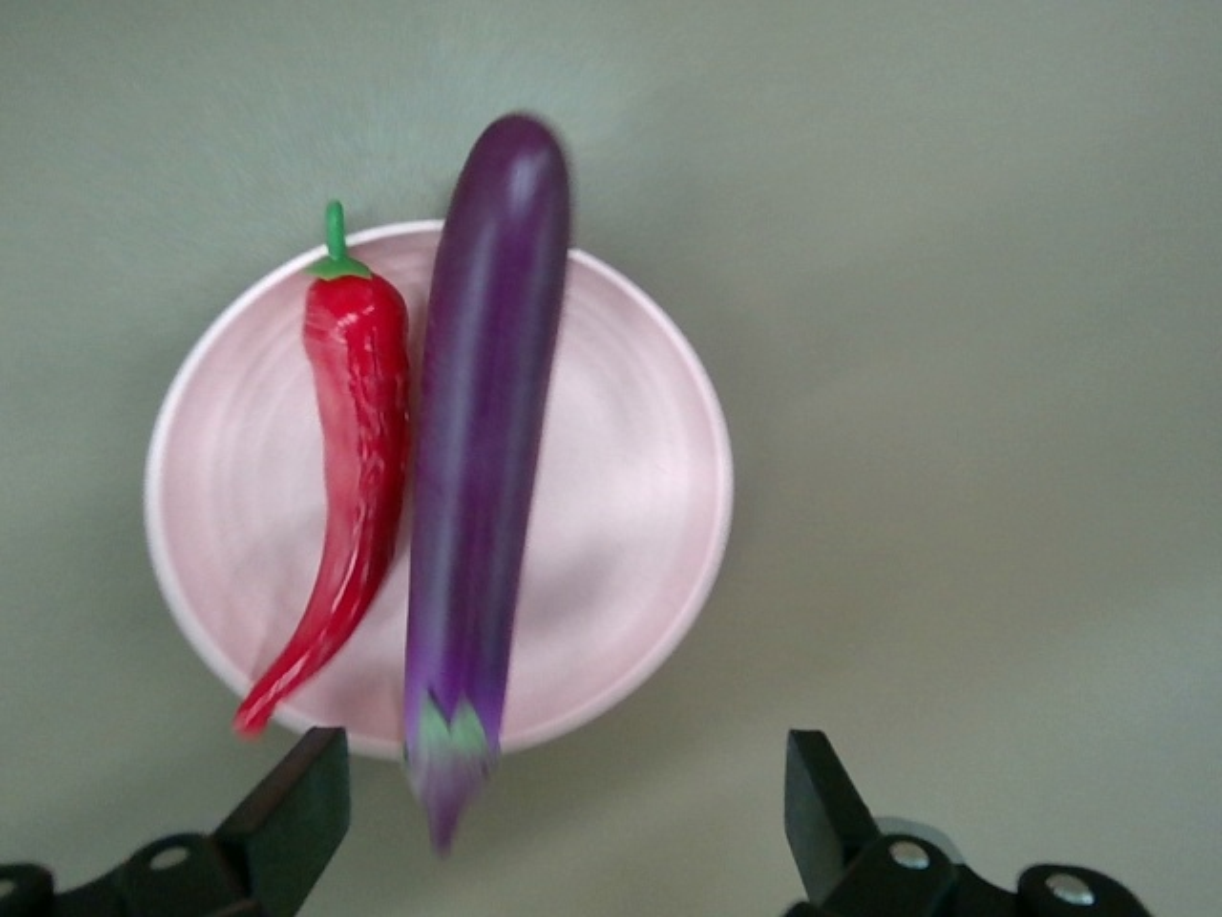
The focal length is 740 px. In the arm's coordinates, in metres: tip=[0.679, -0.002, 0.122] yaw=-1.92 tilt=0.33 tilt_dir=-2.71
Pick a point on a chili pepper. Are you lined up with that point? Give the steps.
Chili pepper: at (354, 329)
Going straight down, the gripper lands at: (518, 561)
Offset right in the image ≈ -0.045 m
Offset up in the image ≈ 0.079 m
Image right, in the arm's axes = (cos(yaw), sin(yaw)) = (cos(-1.92), sin(-1.92)) = (-0.342, -0.940)
Image up, in the arm's axes = (-sin(yaw), cos(yaw)) = (0.940, -0.342)
Move = offset right × image right + offset up × image up = -0.045 × (-0.342, -0.940) + 0.079 × (0.940, -0.342) = (0.090, 0.015) m
Goal = tip + move = (0.679, -0.002) + (0.090, 0.015) = (0.769, 0.013) m
Distance to move = √(0.090² + 0.015²) = 0.091 m
Lined up (within 0.02 m)? 0.091 ≥ 0.02, so no
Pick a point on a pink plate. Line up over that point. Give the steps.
Pink plate: at (634, 491)
Going straight down, the gripper lands at: (518, 561)
Offset right in the image ≈ 0.050 m
Offset up in the image ≈ 0.010 m
Image right, in the arm's axes = (cos(yaw), sin(yaw)) = (cos(-1.92), sin(-1.92)) = (-0.342, -0.940)
Image up, in the arm's axes = (-sin(yaw), cos(yaw)) = (0.940, -0.342)
Move = offset right × image right + offset up × image up = 0.050 × (-0.342, -0.940) + 0.010 × (0.940, -0.342) = (-0.008, -0.050) m
Goal = tip + move = (0.679, -0.002) + (-0.008, -0.050) = (0.671, -0.052) m
Distance to move = √((-0.008)² + (-0.050)²) = 0.051 m
Lined up to begin with (within 0.02 m)? 0.051 ≥ 0.02, so no
